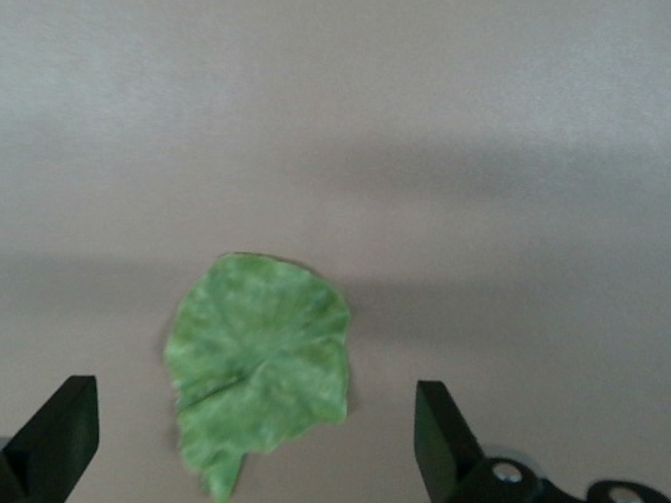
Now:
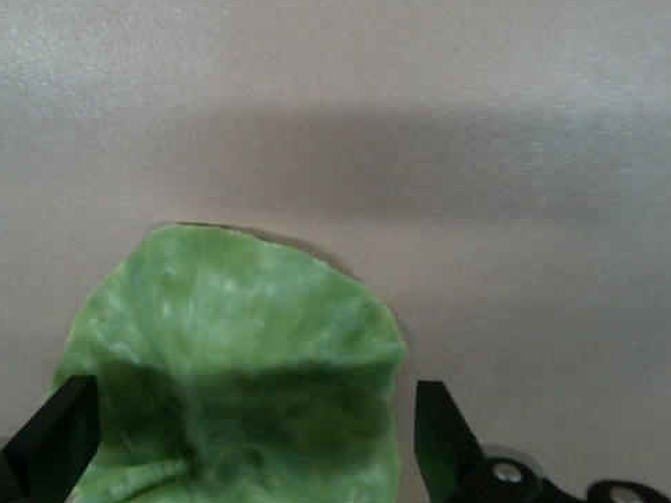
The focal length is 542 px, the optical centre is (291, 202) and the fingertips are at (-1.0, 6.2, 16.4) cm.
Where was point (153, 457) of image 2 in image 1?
[221, 374]
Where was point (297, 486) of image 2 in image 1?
[295, 385]
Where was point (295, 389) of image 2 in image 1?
[293, 336]
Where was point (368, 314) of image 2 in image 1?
[330, 298]
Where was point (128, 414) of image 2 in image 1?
[209, 351]
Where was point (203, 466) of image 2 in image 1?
[248, 375]
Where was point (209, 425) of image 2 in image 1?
[251, 354]
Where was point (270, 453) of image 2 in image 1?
[281, 369]
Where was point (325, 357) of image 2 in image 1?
[308, 319]
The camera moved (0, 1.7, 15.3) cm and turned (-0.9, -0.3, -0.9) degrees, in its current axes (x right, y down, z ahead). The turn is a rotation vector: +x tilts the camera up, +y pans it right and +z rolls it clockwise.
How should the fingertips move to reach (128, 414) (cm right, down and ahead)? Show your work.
Match in image 1: (209, 351)
Lens distortion: small
With the camera's turn undone = (209, 351) rotated by (0.9, 0.3, 0.9) degrees = (210, 340)
Disparity in x = 210 - 128 = 82 px
Pixels from centre = 210 - 291 = -81 px
Depth = (focal length * move right - pixels from centre * move ahead) / disparity = (542 * 0 - (-81) * 15.3) / 82 = (0 - (-1239.3)) / 82 = 1239.3 / 82 = 15.1 cm
Right of the camera = (x - centre x) * depth / focal length = (128 - 291) * 15.1 / 542 = -4.5 cm
Down from the camera = (y - centre y) * depth / focal length = (414 - 202) * 15.1 / 542 = 5.9 cm
From the fingertips = (right, down, depth) - fingertips = (-4.5, 5.9, 15.1) - (-1.0, 6.2, 16.4) = (-3.5, -0.3, -1.3) cm
Would the fingertips close on that exact spot? maybe
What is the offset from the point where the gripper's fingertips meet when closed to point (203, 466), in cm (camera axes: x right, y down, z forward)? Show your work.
Match in image 1: (248, 375)
Lens distortion: small
With the camera's turn undone = (248, 375) rotated by (0.9, 0.3, 0.9) degrees = (248, 365)
Disparity in y = 365 - 466 = -101 px
Pixels from centre = 365 - 202 = 163 px
Depth = (focal length * move down - pixels from centre * move ahead) / disparity = (542 * 1.7 - 163 * 15.3) / (-101) = (921.4 - 2493.9) / (-101) = -1572.5 / (-101) = 15.6 cm
Right of the camera = (x - centre x) * depth / focal length = (203 - 291) * 15.6 / 542 = -2.5 cm
Down from the camera = (y - centre y) * depth / focal length = (466 - 202) * 15.6 / 542 = 7.6 cm
From the fingertips = (right, down, depth) - fingertips = (-2.5, 7.6, 15.6) - (-1.0, 6.2, 16.4) = (-1.5, 1.4, -0.8) cm
Would the fingertips close on that exact spot? maybe
